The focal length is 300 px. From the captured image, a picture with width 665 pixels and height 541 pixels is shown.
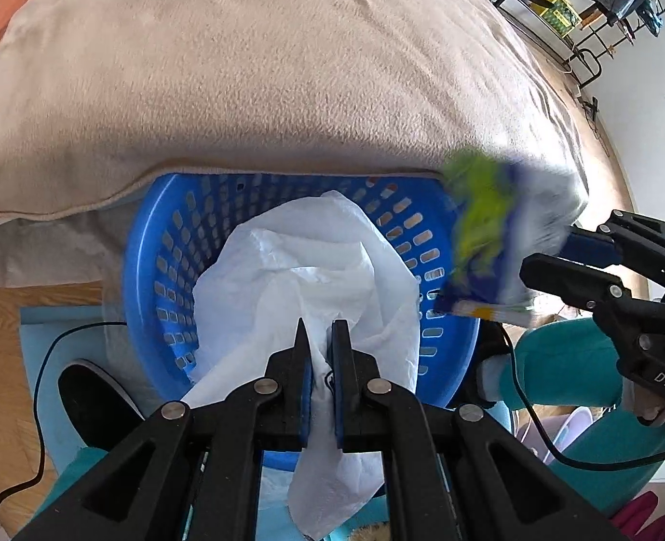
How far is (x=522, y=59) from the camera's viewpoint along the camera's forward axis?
0.897 ft

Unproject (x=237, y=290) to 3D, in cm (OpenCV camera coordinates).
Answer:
(-5.1, 1.1, 15.5)

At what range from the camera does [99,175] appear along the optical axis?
0.115m

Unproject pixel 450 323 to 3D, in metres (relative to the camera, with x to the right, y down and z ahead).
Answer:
(0.098, 0.044, 0.231)

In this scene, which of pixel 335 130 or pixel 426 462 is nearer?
pixel 426 462

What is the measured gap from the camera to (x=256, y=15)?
125mm

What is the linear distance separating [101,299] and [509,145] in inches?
20.29

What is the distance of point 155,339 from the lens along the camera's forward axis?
14.5 cm

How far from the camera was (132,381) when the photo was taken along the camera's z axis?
329 mm

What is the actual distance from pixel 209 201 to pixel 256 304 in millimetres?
135

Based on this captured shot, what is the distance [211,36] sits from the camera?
11.3 centimetres

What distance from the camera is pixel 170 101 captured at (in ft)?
0.344

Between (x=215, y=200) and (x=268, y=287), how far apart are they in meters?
0.141

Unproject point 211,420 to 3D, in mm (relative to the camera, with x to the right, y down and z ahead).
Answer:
(-33, 42, 70)

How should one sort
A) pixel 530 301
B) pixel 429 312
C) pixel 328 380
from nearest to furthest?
1. pixel 328 380
2. pixel 530 301
3. pixel 429 312

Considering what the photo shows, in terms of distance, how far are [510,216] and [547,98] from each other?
1.076ft

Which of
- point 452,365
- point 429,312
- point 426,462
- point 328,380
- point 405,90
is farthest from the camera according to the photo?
point 429,312

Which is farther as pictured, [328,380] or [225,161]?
[225,161]

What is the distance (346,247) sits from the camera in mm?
165

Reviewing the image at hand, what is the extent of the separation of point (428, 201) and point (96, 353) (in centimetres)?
46.4

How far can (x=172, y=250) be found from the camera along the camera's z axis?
19.8cm

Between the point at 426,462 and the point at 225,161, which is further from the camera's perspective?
the point at 225,161

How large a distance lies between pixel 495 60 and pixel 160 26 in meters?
0.313
